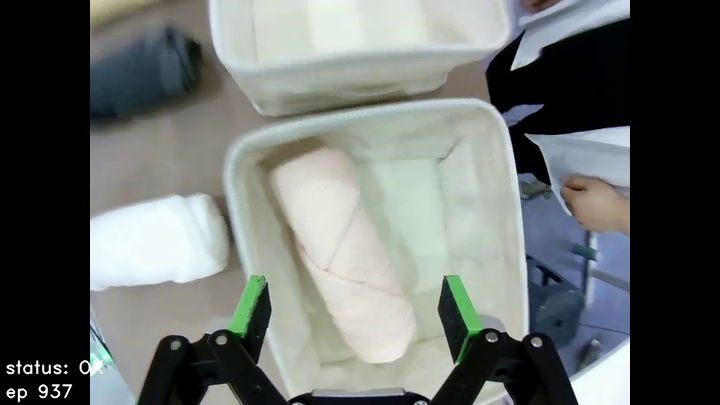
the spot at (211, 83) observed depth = 29.4 cm
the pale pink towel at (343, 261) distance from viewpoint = 25.9 cm
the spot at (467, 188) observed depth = 30.7 cm
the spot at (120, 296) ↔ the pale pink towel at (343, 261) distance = 31.4 cm
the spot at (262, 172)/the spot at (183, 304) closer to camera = the spot at (262, 172)
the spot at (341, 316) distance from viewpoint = 27.6 cm
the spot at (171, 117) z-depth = 29.2 cm
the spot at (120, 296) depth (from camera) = 30.3 cm
